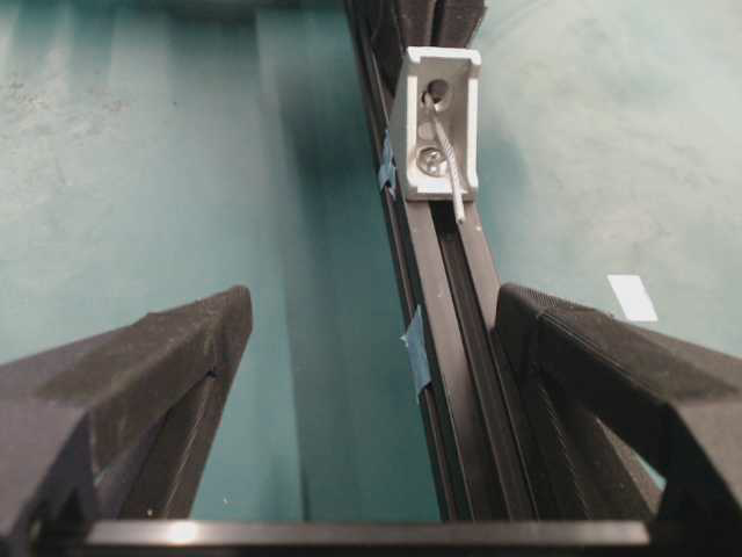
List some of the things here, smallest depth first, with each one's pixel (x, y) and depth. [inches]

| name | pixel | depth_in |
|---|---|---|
| blue tape piece | [413, 339] | 6.9 |
| white metal bracket | [433, 123] | 7.8 |
| blue tape piece | [386, 173] | 8.1 |
| white paper piece | [630, 291] | 9.0 |

